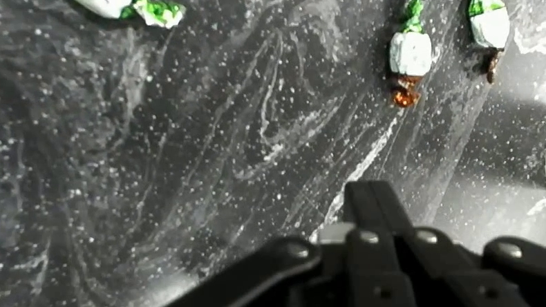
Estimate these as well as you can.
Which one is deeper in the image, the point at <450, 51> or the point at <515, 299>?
point at <450, 51>
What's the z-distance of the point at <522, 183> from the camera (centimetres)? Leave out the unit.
35.3
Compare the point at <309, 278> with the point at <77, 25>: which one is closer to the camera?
point at <309, 278>
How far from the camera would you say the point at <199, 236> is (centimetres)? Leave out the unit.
23.1
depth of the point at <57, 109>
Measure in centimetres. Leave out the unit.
19.2
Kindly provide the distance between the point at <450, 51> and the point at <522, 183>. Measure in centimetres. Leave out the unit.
12.2
